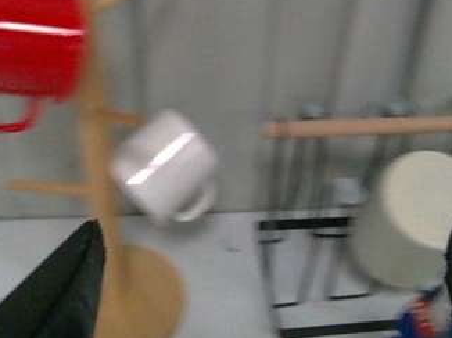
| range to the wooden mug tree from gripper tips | 41.6 cm |
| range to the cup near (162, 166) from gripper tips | 31.4 cm |
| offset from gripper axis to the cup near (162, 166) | left 4.6 cm and down 17.3 cm |
